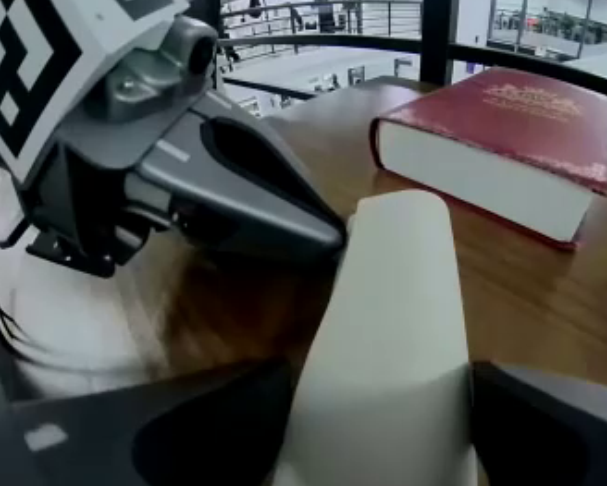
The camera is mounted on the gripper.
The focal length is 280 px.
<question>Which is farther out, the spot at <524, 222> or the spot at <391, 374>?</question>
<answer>The spot at <524, 222>.</answer>
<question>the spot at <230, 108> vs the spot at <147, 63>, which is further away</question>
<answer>The spot at <230, 108>.</answer>
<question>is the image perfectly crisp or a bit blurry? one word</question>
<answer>blurry</answer>
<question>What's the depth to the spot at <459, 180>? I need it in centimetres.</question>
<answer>17.0 centimeters.</answer>
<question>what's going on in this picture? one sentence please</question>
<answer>a gripper is holding a smooth off-white object over a brown wooden table, with a second gripper touching it from the left and a thick red book lying behind.</answer>
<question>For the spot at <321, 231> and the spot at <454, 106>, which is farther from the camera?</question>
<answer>The spot at <454, 106>.</answer>
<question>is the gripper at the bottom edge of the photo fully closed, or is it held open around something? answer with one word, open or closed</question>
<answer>open</answer>
